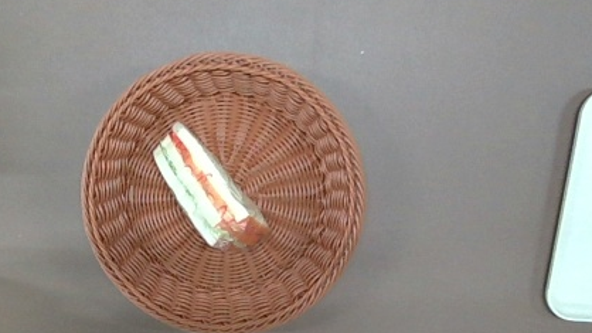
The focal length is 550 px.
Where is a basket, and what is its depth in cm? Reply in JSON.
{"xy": [283, 142], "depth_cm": 59.4}
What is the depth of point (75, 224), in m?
0.633
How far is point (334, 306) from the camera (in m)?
0.646
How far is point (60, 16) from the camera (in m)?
0.587
